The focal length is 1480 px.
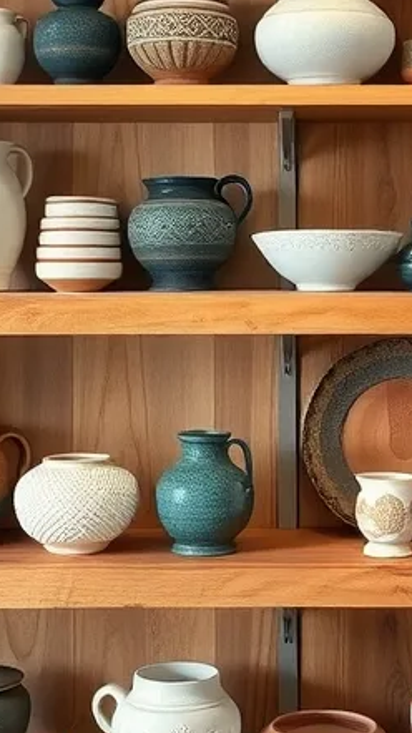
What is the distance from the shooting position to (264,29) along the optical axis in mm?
2232

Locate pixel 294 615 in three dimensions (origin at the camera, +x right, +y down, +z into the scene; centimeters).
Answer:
(15, 41, 245)

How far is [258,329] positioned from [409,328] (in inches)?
8.8

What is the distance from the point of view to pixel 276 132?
245cm

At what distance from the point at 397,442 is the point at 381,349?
16 cm

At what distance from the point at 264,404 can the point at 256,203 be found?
34 centimetres

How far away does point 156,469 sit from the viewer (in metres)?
2.50

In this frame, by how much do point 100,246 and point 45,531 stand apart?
17.4 inches

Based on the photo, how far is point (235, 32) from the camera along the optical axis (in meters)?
2.29

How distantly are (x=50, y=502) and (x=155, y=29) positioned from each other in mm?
737

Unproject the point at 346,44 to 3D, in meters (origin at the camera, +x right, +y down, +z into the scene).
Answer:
(0.21, -0.48, 2.18)

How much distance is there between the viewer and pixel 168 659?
252 cm

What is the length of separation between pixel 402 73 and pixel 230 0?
348mm

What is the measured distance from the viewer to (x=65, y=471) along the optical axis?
2280 millimetres

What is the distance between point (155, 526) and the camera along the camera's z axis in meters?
2.50

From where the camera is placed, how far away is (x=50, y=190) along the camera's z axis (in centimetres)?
249

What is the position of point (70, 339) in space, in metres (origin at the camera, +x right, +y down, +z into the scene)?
(-0.23, -0.05, 2.50)

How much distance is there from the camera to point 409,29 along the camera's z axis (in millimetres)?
2428
